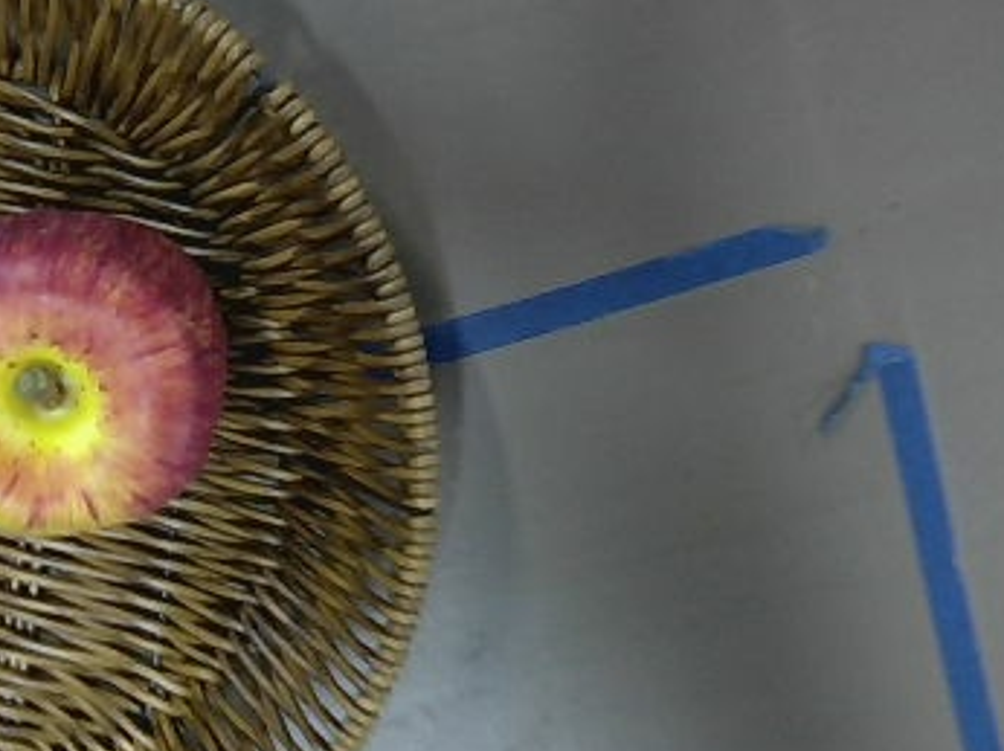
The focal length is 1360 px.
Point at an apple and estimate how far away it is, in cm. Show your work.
Pixel: (56, 361)
Edge pixels: (53, 210), (53, 534)
Size in the image = 534 - 210 = 324 px
Physical size ≈ 6.8 cm
Depth = focal length × physical size / size in the image = 1360 × 6.8 / 324 = 28.5 cm
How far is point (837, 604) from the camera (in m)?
0.354
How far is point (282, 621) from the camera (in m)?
0.342
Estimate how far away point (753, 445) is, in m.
0.344
